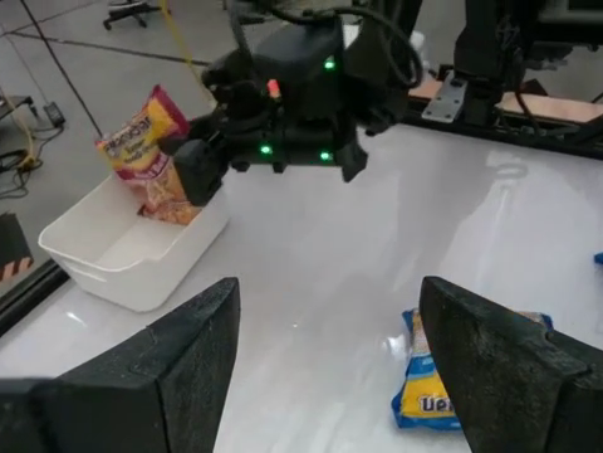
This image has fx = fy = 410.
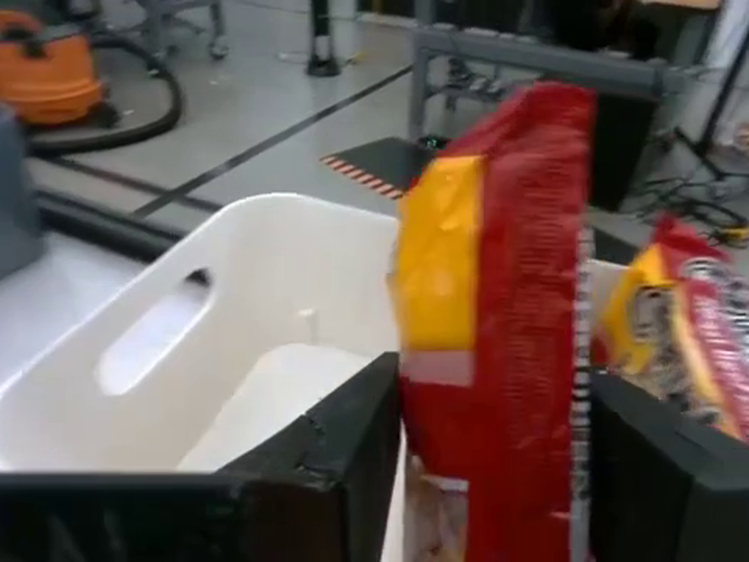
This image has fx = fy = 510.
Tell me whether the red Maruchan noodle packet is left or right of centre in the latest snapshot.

right

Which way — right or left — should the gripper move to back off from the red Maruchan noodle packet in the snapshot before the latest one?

right

